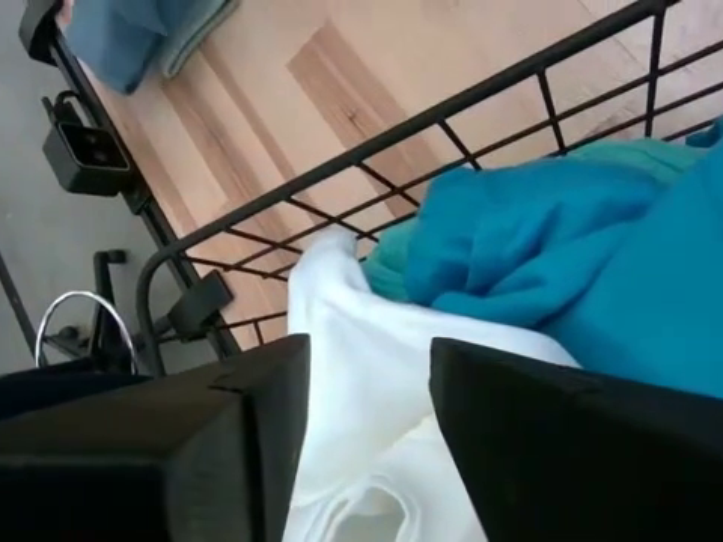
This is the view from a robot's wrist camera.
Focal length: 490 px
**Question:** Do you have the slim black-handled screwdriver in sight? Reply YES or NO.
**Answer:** NO

**Question:** Give the pixel coordinates of a white cloth.
**Answer:** column 347, row 347

**Question:** Based on this photo, what's the distance between the spot at pixel column 42, row 247 and the spot at pixel column 378, row 121? Spell it out.
**Answer:** two hundred two centimetres

**Question:** Give the depth of the spot at pixel column 562, row 300 relative to the camera. Spell it out.
**Answer:** thirteen centimetres

